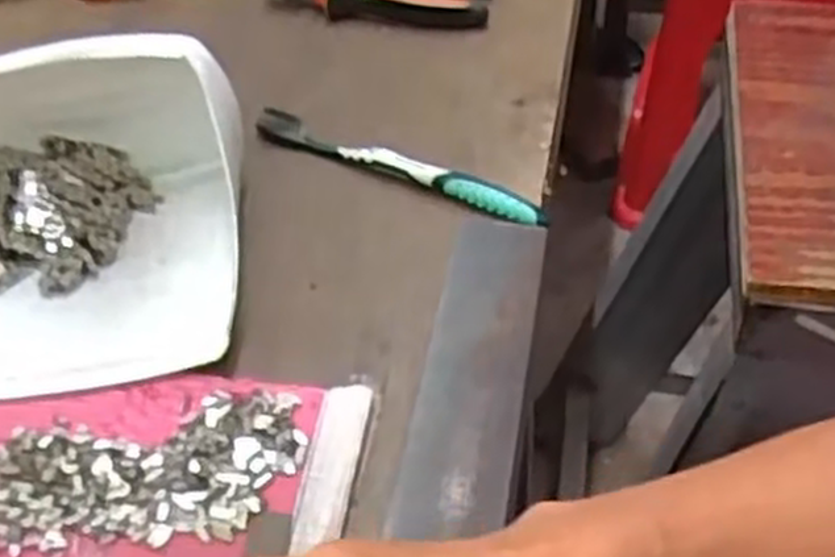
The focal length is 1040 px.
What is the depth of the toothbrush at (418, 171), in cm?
58.9
